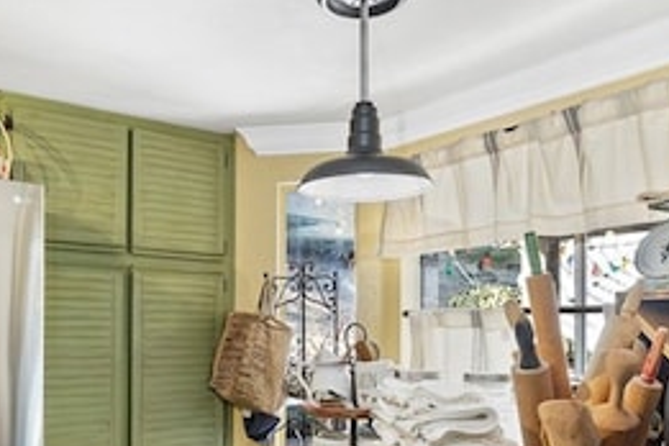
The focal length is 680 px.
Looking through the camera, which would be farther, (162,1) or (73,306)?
(73,306)

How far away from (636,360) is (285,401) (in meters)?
2.16

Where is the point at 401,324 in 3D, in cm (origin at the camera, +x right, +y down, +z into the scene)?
(29, 48, 318)

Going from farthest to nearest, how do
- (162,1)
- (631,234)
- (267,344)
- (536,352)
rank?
(267,344)
(631,234)
(162,1)
(536,352)

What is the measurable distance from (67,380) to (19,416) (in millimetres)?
703

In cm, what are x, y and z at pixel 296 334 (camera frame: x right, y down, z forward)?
(-20, 56, 329)

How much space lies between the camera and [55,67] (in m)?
2.56

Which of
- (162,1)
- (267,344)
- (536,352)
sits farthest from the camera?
(267,344)

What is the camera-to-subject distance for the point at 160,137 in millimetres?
3133

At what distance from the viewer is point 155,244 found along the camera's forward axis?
3029 mm

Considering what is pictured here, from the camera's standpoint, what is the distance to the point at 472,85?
2.90m

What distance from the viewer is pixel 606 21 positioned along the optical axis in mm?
2391

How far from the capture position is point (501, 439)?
1.29 m

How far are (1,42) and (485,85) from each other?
5.91 feet

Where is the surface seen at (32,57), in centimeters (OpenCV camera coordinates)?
(-110, -58, 246)

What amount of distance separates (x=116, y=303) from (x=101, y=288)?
0.10 m

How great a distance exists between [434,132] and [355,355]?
160 cm

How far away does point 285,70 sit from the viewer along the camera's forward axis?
8.76ft

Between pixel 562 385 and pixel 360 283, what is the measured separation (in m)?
2.09

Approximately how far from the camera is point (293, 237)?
3359 mm

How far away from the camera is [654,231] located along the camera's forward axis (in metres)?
1.69

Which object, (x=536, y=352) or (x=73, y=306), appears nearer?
(x=536, y=352)
